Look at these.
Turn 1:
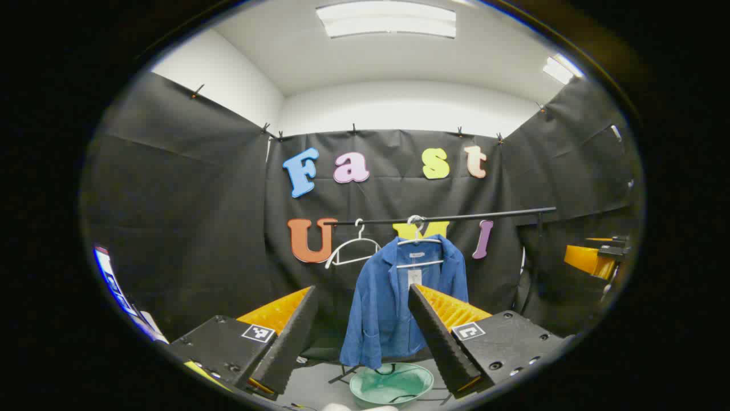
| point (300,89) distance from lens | 1.69 m. |
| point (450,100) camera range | 1.43 m. |
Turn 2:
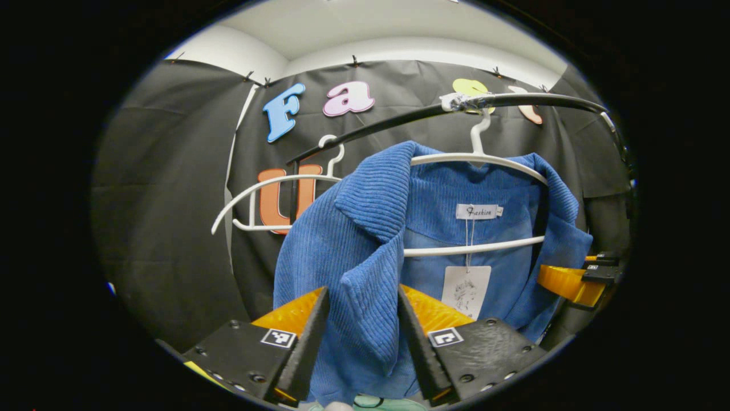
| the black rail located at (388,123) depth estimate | 0.21 m. |
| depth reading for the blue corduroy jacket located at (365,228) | 0.12 m. |
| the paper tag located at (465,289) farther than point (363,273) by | 0.06 m. |
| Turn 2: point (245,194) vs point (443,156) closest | Point (443,156). |
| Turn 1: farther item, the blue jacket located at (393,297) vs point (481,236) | Point (481,236). |
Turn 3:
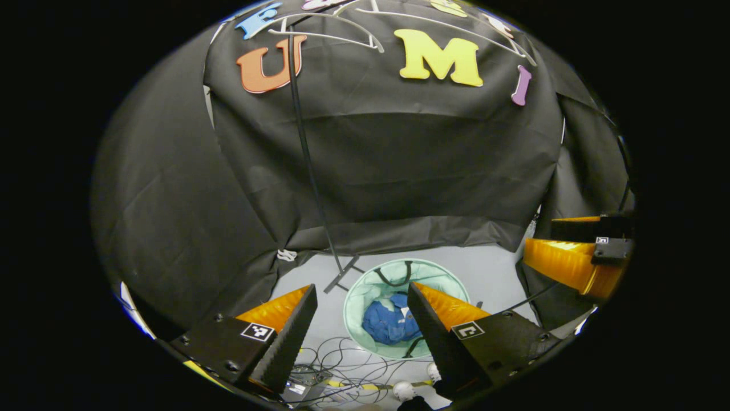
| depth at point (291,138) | 0.62 m. |
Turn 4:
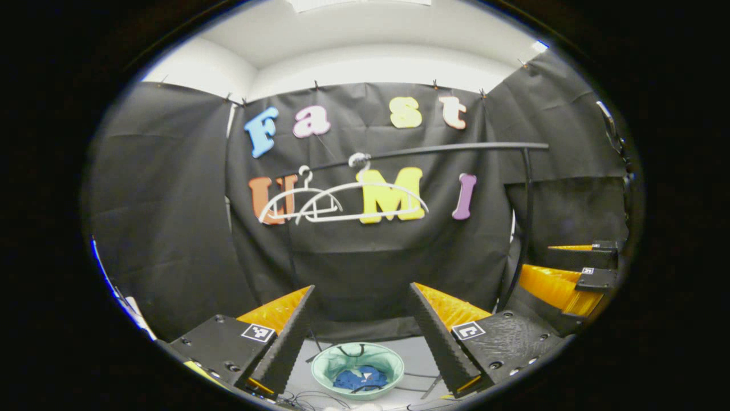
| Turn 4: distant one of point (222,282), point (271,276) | Point (271,276). |
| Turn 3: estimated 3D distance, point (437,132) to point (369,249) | 0.76 m. |
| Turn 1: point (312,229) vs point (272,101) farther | Point (272,101). |
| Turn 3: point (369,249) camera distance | 1.01 m. |
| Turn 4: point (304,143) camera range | 0.91 m. |
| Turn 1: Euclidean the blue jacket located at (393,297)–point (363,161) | 0.86 m. |
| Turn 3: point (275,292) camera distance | 1.00 m. |
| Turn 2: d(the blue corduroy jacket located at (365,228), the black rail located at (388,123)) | 0.17 m. |
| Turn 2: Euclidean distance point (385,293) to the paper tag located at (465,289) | 0.11 m. |
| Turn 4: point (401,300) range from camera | 0.94 m. |
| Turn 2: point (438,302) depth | 0.10 m. |
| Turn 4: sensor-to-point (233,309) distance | 0.71 m. |
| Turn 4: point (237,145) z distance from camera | 0.86 m. |
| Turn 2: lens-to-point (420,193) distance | 0.15 m. |
